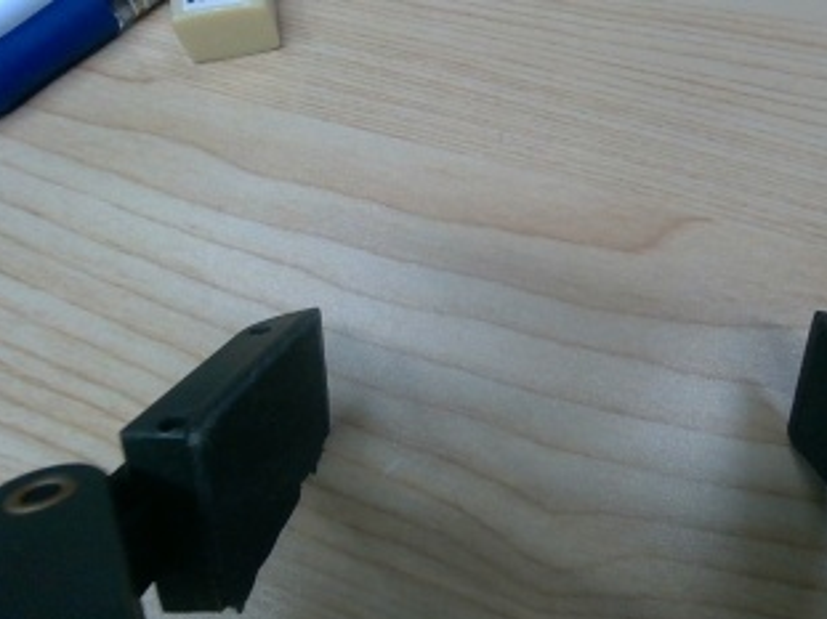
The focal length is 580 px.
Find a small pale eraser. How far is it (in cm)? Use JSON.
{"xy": [227, 30], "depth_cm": 13.9}
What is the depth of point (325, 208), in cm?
12.4
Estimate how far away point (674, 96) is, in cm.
13.8
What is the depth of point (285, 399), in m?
0.076
